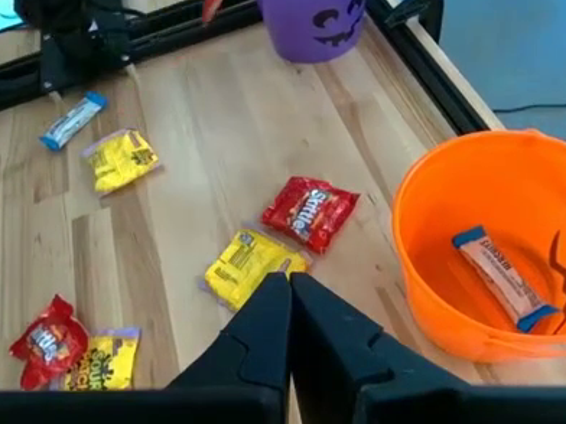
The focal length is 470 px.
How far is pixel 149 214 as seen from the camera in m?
0.48

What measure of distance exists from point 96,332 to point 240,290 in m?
0.14

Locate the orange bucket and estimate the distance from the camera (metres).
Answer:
[526, 248], 0.392 metres

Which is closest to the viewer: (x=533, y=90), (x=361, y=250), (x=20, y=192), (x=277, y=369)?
(x=277, y=369)

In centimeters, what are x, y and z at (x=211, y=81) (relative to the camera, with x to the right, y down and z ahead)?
(-8.9, -16.2, 57.5)

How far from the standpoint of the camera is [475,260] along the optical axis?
384 mm

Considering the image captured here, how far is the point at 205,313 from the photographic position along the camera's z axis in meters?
0.41

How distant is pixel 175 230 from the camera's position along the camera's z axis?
1.522 ft

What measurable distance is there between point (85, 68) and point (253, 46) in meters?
0.22

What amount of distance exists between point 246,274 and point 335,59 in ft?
0.96

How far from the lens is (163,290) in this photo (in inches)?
16.92

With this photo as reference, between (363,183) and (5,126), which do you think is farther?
(5,126)

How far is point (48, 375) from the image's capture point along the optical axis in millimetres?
376

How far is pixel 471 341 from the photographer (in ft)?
0.97

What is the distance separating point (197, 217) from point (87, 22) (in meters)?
0.30

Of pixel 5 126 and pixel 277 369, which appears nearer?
pixel 277 369

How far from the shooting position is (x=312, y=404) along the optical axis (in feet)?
0.27

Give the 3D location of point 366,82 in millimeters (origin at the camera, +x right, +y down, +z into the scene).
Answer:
(93, -146, 537)
